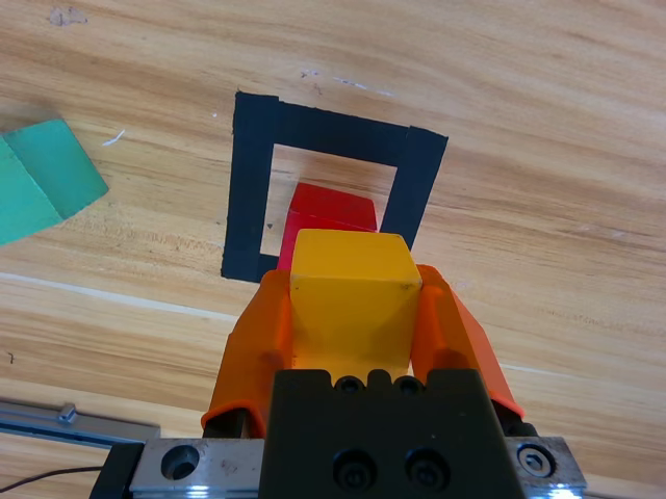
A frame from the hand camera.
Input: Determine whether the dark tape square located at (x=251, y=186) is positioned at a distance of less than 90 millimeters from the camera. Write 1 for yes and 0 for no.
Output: 0
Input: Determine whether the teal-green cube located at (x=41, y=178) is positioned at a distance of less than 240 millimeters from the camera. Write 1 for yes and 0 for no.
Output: 1
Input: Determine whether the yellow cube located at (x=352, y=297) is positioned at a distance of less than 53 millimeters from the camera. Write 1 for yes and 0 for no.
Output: 0
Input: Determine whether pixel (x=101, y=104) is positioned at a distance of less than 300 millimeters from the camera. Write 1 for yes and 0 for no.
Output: 1
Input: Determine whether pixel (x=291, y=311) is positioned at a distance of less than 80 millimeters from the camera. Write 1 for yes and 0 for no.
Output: 0
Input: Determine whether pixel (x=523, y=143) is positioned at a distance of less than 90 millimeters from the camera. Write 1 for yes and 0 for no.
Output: 0
